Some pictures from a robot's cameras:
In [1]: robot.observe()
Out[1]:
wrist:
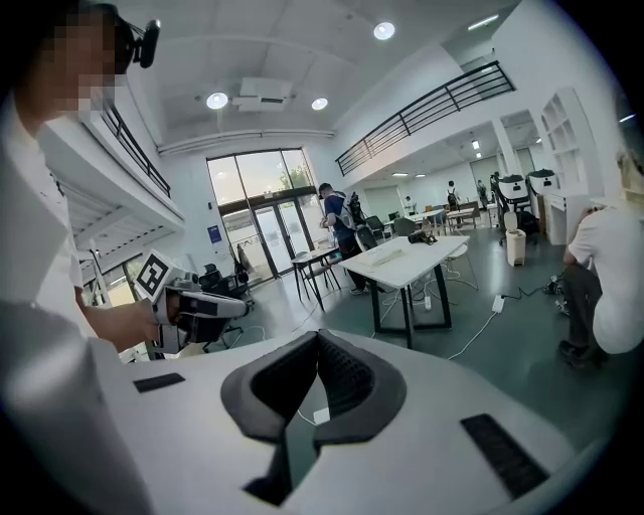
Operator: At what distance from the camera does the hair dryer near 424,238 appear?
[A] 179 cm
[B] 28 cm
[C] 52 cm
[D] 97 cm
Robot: [D]
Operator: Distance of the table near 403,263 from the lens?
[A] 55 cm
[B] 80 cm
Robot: [B]
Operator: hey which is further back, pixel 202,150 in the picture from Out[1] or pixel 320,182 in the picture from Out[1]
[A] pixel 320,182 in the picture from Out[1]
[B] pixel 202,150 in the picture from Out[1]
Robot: [A]
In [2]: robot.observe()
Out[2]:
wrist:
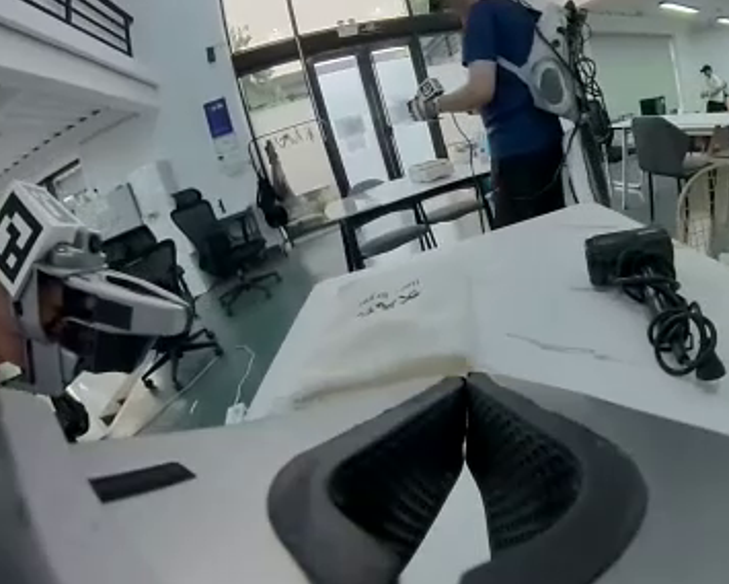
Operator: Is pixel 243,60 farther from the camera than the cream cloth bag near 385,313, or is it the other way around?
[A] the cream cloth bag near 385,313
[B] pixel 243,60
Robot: [B]
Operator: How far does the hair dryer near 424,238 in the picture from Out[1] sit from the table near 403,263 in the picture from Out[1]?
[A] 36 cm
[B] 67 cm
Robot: [A]
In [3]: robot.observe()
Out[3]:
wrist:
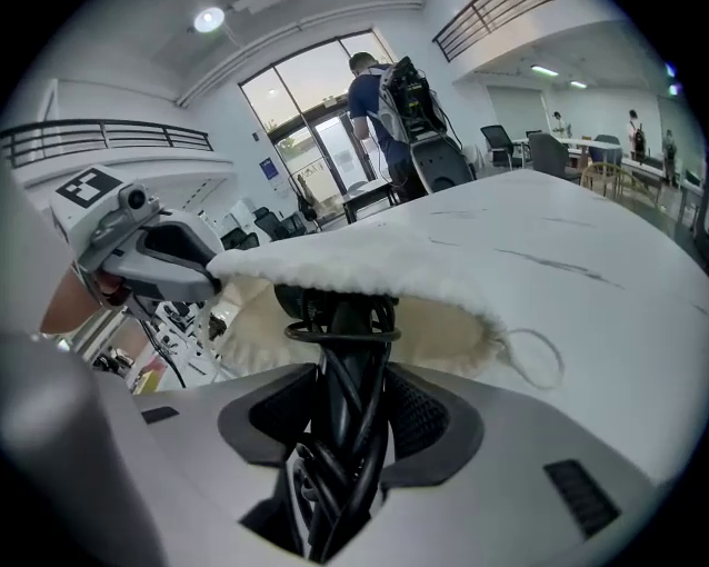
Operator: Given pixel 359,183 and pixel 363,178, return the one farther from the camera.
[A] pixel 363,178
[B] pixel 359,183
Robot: [A]
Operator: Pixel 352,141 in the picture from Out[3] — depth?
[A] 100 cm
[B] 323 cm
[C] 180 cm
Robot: [B]
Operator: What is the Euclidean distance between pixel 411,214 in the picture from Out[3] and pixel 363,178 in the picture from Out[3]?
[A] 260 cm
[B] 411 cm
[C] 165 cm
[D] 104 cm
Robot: [B]
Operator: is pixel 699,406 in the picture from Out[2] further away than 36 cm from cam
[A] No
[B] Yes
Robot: [A]
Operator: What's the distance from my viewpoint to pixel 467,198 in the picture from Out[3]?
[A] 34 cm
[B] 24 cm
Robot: [A]
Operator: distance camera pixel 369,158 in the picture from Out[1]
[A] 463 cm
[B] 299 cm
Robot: [A]
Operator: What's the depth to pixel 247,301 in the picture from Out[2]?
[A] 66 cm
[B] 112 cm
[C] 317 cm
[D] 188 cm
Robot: [C]
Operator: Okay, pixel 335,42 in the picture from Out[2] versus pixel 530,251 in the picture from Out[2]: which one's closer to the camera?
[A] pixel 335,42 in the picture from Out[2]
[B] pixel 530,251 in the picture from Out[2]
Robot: [B]
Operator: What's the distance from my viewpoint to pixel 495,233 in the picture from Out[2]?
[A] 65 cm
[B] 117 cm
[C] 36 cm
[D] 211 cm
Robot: [A]
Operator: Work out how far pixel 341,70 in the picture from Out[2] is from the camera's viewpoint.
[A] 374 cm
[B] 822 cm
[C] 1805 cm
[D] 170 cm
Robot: [A]
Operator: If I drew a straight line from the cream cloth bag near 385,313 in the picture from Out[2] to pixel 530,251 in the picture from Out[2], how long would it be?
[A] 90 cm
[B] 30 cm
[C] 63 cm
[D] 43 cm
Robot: [B]
